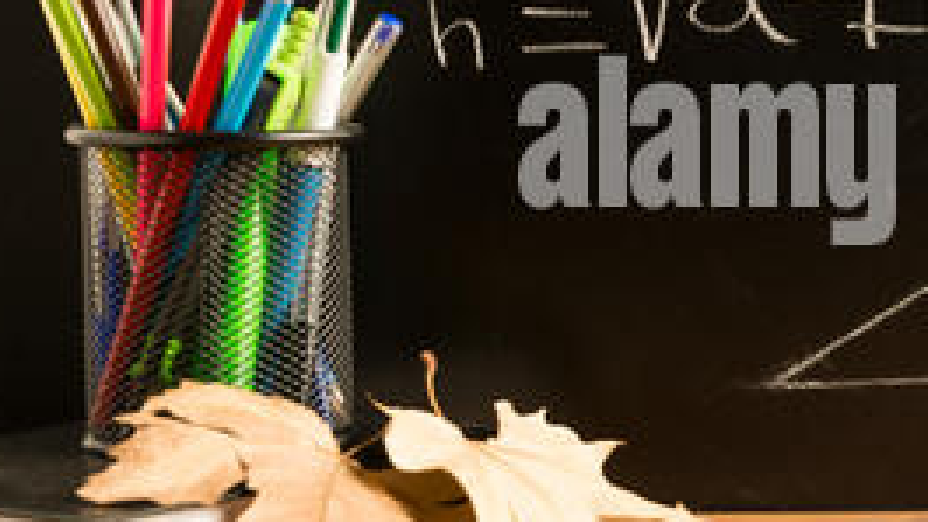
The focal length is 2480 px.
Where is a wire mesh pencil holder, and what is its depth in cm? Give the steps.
Position in the image: (215, 268)
Endpoints: (85, 401), (355, 127)
Apparent span = √((355 - 85)² + (401 - 127)²) = 385 px
True span ≈ 12.7 cm
Depth = focal length × true span / apparent span = 2480 × 12.7 / 385 = 81.8 cm
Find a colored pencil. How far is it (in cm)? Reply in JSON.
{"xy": [78, 68], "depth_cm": 82.6}
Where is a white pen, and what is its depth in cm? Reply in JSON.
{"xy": [330, 54], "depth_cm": 82.9}
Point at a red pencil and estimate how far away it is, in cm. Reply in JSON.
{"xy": [218, 43], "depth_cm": 81.2}
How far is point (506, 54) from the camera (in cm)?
90.9
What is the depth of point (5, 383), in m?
0.909
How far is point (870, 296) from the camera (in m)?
0.922
